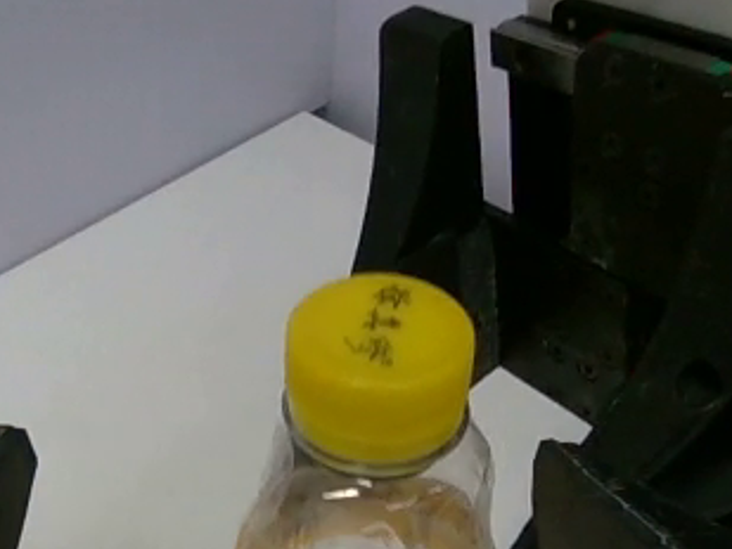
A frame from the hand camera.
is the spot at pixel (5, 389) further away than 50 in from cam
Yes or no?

no

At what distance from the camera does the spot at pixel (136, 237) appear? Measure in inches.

29.8

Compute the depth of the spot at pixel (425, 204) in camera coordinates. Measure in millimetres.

212

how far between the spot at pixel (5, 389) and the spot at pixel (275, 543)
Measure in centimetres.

50.4

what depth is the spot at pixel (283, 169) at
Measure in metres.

0.860

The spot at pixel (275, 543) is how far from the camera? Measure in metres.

0.167

